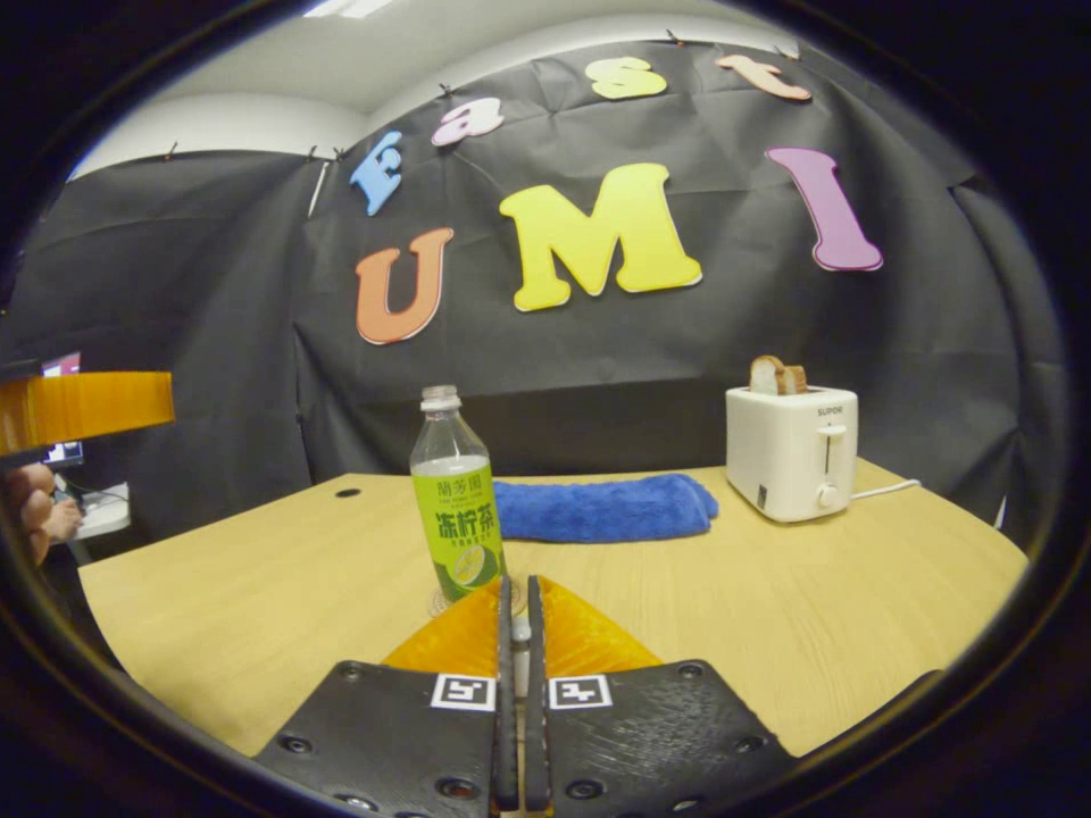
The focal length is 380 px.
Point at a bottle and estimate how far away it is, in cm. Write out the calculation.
Location: (446, 464)
Opposite edges: (417, 499), (491, 483)
Apparent size = sqrt((491 - 417)**2 + (499 - 483)**2) = 76 px
Actual size ~ 5.6 cm
Depth = focal length * actual size / apparent size = 380 * 5.6 / 76 = 28.0 cm
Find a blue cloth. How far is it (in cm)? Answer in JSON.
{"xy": [658, 507], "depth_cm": 45.5}
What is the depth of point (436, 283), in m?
0.760
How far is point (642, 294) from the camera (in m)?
0.579
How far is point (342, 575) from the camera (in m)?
0.385
